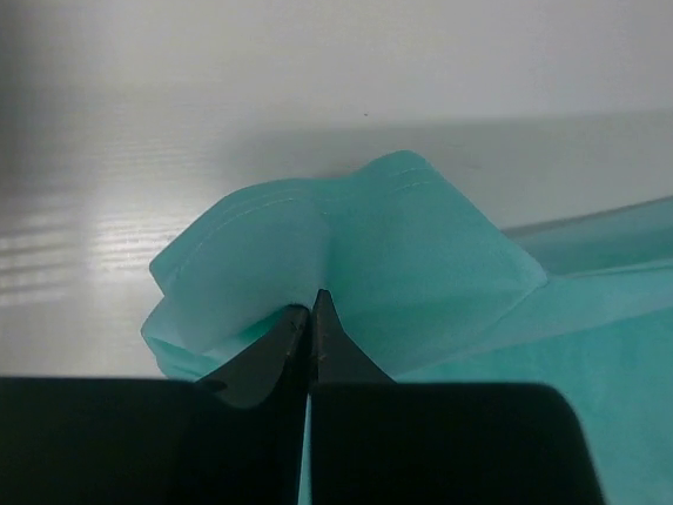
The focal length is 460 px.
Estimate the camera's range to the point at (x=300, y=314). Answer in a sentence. It's roughly 12.1 centimeters from the lens.
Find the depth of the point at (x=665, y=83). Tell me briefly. 31.3 centimeters, roughly.
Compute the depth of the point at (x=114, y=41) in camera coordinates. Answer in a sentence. It's 24.8 centimeters away.
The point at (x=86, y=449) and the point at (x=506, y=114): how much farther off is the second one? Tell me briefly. Approximately 26.2 centimeters.
